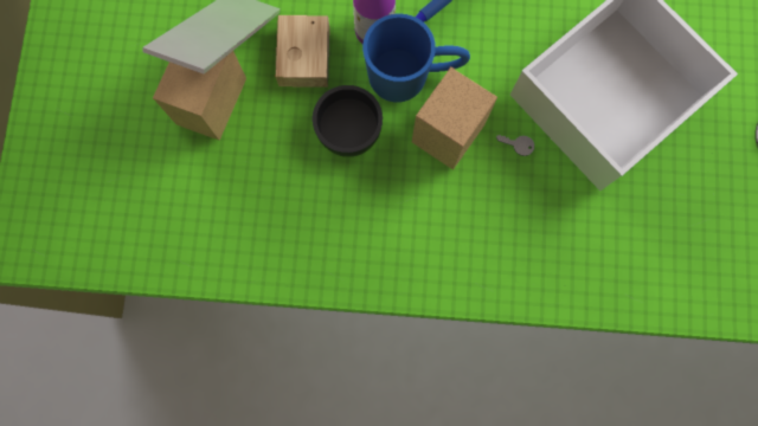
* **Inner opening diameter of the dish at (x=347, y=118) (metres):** 0.068 m
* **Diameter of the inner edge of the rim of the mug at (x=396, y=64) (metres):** 0.067 m
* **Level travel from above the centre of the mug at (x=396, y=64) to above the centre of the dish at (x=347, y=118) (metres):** 0.084 m
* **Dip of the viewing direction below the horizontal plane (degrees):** 79 degrees
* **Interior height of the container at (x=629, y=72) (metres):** 0.066 m
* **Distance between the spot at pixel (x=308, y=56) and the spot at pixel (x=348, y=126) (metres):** 0.089 m
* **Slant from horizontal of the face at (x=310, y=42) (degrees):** 0 degrees
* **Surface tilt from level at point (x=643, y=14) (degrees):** 90 degrees
